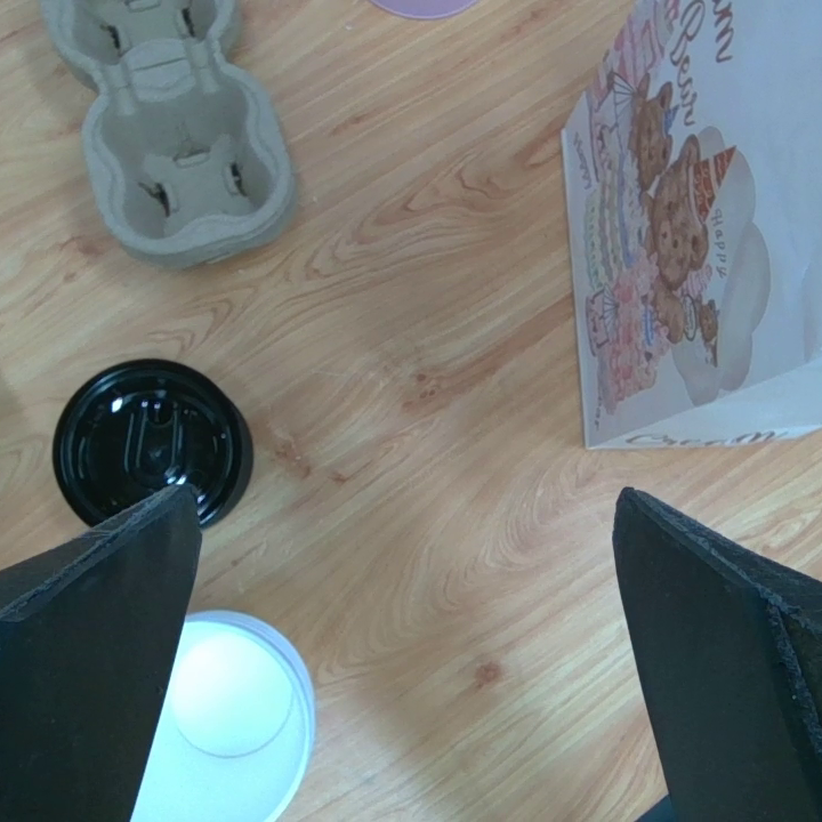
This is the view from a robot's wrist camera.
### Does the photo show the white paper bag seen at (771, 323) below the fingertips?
no

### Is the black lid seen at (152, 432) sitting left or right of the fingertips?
left

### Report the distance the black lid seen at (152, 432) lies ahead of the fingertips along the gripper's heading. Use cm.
approx. 14.4 cm

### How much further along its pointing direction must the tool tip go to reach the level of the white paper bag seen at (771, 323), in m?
approx. 0.099 m

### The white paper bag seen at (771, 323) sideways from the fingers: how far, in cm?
11.9 cm to the right

